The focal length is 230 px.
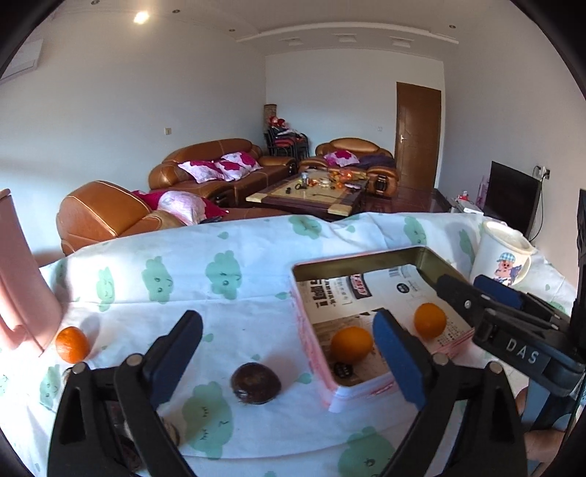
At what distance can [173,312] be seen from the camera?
0.239m

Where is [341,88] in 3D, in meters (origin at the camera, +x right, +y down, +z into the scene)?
(1.050, -3.092, 3.367)

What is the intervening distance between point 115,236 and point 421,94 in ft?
15.915

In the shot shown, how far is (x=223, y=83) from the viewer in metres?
2.774

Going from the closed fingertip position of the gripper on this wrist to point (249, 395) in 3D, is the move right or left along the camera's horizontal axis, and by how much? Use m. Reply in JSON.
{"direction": "left", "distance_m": 0.028}

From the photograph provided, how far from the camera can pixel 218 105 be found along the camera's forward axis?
2.842 meters

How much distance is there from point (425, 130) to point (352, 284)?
4.532 m

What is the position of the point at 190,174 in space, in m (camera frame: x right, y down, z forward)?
(-1.031, -0.830, 2.163)

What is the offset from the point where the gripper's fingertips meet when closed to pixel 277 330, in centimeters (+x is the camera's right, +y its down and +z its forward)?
(-0.9, 4.8, 9.2)

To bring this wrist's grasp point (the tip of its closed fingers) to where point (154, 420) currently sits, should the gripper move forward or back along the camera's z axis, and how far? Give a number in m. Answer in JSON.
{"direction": "back", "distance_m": 0.091}

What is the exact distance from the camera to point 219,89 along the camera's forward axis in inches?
107.75

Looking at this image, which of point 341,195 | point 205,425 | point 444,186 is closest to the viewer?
point 205,425

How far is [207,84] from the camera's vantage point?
2490 millimetres

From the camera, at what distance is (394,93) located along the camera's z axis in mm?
3052

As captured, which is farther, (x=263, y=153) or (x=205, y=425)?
(x=263, y=153)

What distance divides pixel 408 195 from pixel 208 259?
13.394ft

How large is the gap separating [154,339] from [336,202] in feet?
4.996

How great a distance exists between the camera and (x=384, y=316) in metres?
0.097

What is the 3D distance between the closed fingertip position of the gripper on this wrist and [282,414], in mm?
96

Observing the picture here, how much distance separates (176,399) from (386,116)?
4.601 metres

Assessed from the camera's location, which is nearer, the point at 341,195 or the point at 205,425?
the point at 205,425

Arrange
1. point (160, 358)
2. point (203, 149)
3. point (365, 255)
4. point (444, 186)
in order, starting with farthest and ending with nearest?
point (444, 186), point (203, 149), point (365, 255), point (160, 358)

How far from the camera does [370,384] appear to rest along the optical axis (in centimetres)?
12.3

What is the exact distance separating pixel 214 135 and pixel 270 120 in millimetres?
1340

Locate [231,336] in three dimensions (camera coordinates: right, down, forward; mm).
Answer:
(-56, 88, 214)

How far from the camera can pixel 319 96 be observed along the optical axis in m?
3.579
